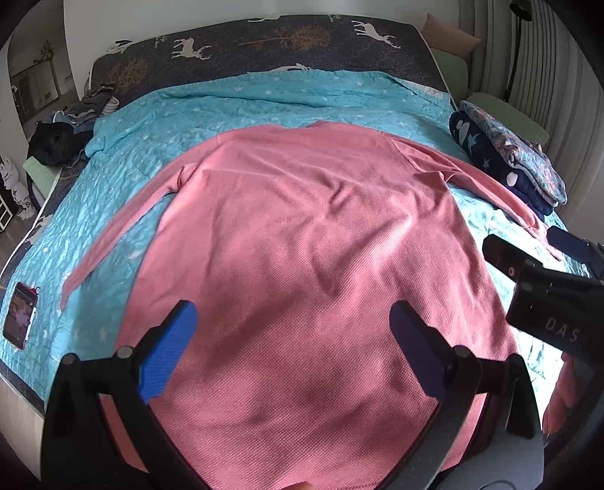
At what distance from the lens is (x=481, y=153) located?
1.031 ft

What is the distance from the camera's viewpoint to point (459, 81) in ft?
2.726

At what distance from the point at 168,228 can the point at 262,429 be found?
227mm

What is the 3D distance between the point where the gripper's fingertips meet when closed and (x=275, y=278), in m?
0.061

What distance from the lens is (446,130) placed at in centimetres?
48.3

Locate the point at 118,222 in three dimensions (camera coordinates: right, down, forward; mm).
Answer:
(-278, -27, 293)

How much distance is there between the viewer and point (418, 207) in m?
0.233

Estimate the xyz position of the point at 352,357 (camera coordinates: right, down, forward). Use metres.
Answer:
(0.042, 0.083, 0.141)

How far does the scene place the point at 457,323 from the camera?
0.144 meters

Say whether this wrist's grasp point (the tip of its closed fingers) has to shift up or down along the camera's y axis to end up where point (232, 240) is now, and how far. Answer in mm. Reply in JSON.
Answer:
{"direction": "up", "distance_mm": 33}

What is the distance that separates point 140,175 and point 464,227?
58.1cm

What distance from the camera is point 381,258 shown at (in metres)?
0.194

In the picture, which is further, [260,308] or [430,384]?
[260,308]

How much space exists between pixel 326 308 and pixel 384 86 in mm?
950

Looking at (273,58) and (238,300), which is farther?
(273,58)

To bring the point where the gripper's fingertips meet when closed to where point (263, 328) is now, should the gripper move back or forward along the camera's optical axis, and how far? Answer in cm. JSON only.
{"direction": "forward", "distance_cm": 3.0}

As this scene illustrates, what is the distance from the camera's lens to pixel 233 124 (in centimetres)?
45.3

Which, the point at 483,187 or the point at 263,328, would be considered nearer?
the point at 263,328

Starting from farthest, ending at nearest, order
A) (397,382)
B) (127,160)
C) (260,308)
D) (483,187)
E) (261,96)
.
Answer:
(261,96)
(127,160)
(483,187)
(260,308)
(397,382)

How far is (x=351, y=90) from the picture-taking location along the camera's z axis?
71.3 cm

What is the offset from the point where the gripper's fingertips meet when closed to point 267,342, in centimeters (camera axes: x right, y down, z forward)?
(-1.8, 3.9, 2.2)

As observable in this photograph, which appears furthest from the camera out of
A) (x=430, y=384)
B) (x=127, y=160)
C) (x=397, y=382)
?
(x=127, y=160)

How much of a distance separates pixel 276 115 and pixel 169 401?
536 mm

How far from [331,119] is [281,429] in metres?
0.506

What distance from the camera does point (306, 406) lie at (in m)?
0.120

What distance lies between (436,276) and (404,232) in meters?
0.057

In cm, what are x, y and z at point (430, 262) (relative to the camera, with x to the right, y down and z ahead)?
(12.6, 2.2, 18.5)
